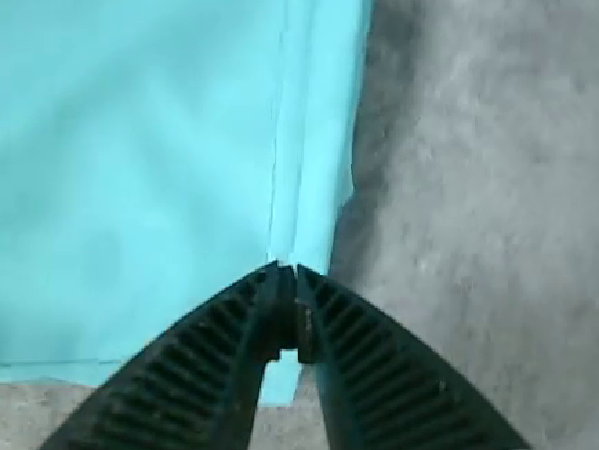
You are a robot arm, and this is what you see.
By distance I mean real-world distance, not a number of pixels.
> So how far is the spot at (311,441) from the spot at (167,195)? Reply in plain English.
About 4.5 inches, straight-line.
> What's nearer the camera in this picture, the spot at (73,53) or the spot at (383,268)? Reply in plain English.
That would be the spot at (73,53).
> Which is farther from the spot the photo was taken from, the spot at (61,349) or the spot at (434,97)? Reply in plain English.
I'd go with the spot at (61,349).
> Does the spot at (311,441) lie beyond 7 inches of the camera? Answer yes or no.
Yes.
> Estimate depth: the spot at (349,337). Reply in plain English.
It's about 4.2 inches away.
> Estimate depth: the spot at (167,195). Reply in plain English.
7.5 inches from the camera.
